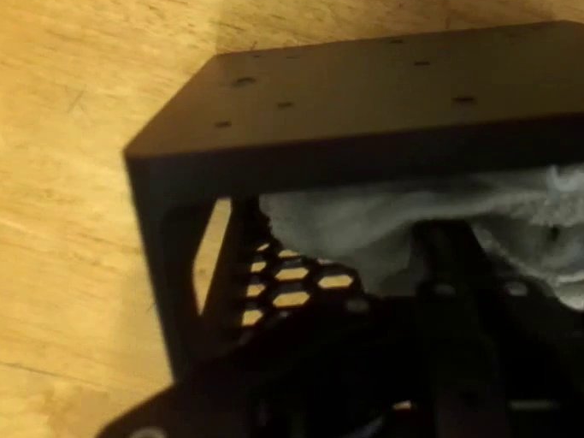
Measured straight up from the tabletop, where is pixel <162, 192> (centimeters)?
13.0cm
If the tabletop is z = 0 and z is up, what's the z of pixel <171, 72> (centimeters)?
0.0cm
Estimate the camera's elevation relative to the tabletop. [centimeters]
24.2cm
